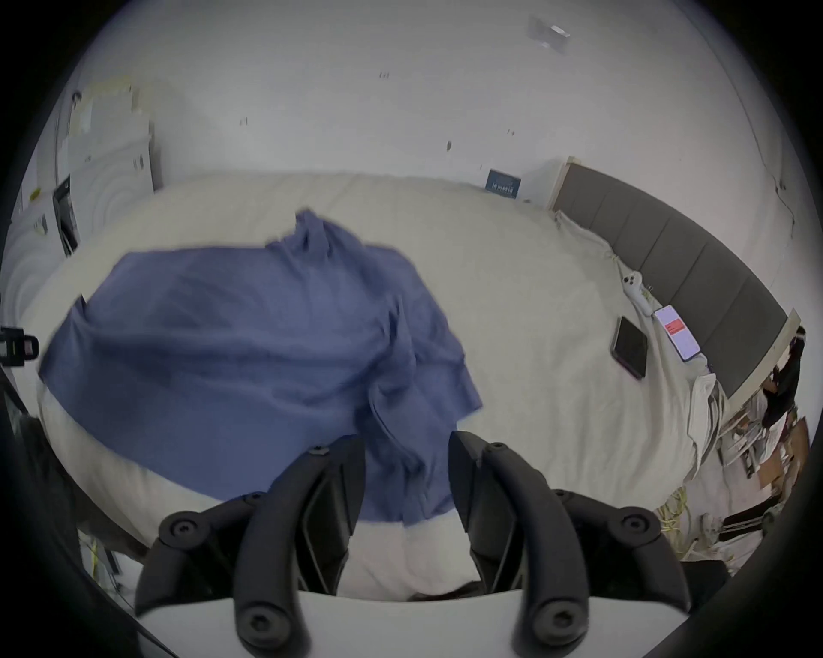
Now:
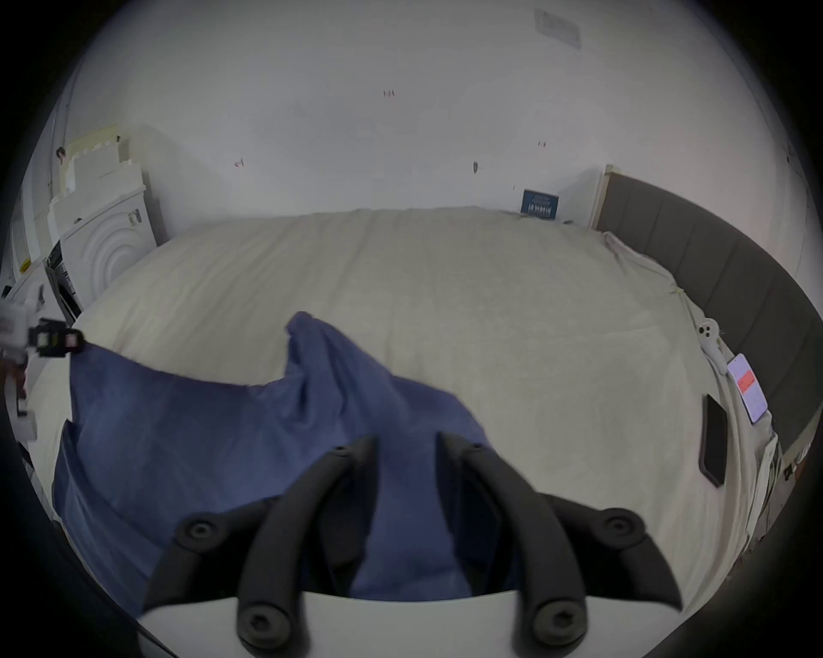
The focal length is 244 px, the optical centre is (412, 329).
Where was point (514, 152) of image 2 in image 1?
[483, 137]
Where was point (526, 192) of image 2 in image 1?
[491, 172]
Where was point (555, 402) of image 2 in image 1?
[469, 272]
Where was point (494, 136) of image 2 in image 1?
[468, 122]
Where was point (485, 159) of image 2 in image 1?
[457, 140]
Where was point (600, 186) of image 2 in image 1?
[560, 174]
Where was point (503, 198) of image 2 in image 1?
[470, 175]
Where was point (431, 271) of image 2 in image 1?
[395, 207]
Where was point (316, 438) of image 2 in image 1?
[310, 260]
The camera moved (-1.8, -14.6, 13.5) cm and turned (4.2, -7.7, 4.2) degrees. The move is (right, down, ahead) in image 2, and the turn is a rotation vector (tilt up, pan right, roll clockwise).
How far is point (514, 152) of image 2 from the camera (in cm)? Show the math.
Same point in image 1: (483, 137)
Lens distortion: too large to triangulate
Estimated depth ≈ 73.1 cm
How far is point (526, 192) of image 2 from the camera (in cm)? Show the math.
Same point in image 1: (491, 172)
Lens distortion: too large to triangulate
Estimated depth ≈ 83.0 cm
